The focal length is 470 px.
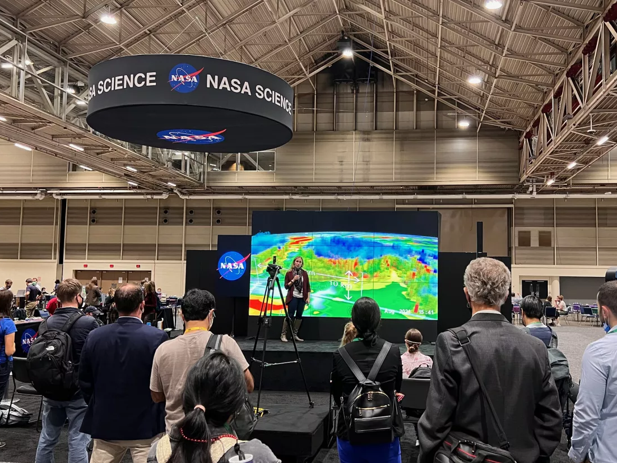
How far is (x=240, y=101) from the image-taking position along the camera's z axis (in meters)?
4.71

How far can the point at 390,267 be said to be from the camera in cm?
858

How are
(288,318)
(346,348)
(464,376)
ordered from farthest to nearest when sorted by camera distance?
(288,318), (346,348), (464,376)

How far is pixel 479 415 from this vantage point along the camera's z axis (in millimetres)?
1632

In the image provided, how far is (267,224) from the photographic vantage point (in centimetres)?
904

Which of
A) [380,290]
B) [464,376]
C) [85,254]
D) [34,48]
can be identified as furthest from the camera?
[85,254]

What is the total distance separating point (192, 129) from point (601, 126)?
32.9 ft

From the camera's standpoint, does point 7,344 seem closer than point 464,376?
No

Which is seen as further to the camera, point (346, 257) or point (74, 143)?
point (74, 143)

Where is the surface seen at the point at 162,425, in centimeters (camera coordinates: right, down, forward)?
(-83, 111, 276)

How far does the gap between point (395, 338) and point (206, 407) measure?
737cm

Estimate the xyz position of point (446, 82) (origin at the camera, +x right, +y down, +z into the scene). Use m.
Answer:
(4.89, -5.29, 16.22)

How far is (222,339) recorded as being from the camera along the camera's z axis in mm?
2544

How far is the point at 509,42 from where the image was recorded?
1045cm

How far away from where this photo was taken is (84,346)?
281 centimetres

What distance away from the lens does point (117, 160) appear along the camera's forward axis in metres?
15.8

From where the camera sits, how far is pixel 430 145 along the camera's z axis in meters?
17.8

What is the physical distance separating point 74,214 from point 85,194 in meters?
1.86

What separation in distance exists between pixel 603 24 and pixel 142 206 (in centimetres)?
1898

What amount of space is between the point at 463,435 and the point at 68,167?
21.7 m

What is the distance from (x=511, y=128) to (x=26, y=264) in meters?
21.6

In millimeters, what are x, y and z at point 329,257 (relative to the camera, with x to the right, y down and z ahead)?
(402, 481, 8800)

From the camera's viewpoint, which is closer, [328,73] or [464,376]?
[464,376]
